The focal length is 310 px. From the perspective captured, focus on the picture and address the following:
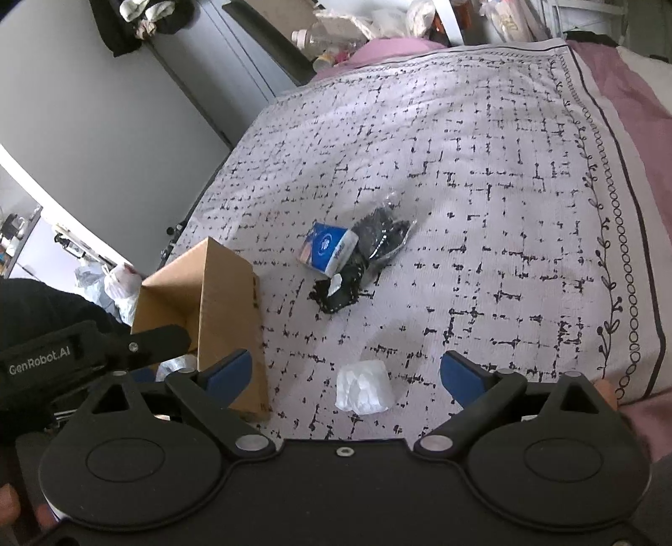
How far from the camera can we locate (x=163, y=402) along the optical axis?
0.072 meters

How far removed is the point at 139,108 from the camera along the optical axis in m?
1.116

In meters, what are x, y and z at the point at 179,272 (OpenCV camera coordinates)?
(-0.212, -0.005, 0.361)

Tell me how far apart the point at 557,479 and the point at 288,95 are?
0.846 m

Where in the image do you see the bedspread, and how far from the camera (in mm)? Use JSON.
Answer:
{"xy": [504, 189], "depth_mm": 292}

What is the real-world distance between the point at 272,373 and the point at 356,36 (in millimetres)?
891

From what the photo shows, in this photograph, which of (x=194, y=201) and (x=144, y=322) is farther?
(x=194, y=201)

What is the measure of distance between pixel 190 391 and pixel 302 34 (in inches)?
38.50

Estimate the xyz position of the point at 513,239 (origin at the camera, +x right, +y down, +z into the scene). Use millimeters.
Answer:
(158, -35, 262)

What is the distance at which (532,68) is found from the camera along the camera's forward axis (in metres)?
0.381

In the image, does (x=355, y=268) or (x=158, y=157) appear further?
(x=158, y=157)

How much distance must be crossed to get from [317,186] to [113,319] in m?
1.063

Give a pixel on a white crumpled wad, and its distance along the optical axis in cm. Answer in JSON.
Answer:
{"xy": [364, 387], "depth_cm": 22.7}

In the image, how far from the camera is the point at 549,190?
0.893 ft

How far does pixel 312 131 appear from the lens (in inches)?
21.37

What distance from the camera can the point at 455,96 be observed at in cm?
41.2

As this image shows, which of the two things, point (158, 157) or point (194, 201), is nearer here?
point (158, 157)

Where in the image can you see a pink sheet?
(630,105)

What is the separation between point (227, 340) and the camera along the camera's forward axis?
0.283m

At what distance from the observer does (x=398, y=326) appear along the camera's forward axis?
0.885ft
